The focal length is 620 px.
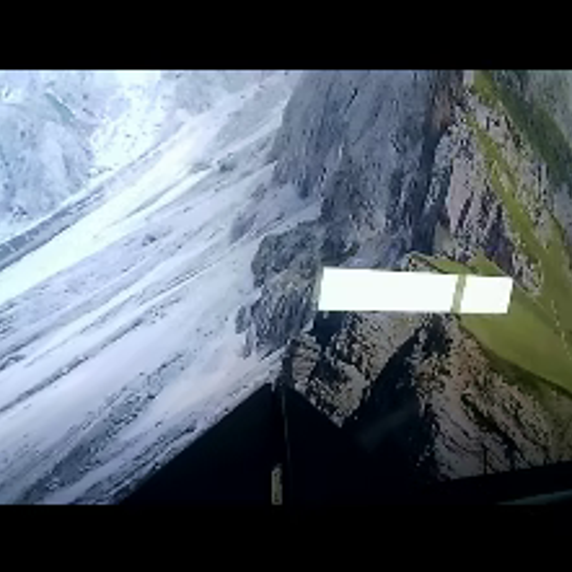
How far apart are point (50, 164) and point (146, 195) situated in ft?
0.220

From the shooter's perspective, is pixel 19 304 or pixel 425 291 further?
pixel 425 291

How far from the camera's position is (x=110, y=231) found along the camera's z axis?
1.411 ft

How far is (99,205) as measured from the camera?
1.388ft

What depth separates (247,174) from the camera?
47.3 cm

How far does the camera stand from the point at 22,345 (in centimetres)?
41.6

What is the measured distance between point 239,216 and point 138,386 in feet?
0.494

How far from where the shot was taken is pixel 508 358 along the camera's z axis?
659 millimetres

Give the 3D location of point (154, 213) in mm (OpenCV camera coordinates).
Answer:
(-94, -52, 443)

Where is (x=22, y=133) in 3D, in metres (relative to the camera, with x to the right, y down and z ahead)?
(-0.167, -0.097, 0.390)

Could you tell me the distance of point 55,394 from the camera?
17.12 inches

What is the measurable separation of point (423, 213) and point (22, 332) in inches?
13.80

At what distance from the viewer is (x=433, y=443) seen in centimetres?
62.9

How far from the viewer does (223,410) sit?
1.655 feet

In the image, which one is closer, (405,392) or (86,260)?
(86,260)

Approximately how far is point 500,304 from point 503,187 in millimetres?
118

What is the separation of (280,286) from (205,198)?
3.86 inches

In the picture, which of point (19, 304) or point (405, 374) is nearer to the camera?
point (19, 304)

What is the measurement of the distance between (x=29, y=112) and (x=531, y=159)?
461 mm

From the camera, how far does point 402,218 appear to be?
1.821 ft

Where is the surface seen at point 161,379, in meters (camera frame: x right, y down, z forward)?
(-0.095, 0.072, 0.473)
